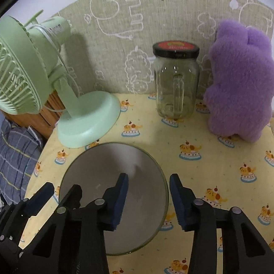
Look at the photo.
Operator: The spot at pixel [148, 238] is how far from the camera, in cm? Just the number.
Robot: 8.8
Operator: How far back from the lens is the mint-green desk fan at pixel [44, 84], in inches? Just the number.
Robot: 5.1
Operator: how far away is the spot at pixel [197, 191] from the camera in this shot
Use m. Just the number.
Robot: 0.161
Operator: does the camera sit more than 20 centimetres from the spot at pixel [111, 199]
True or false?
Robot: False.
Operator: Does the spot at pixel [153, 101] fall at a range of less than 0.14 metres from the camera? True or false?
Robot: False.
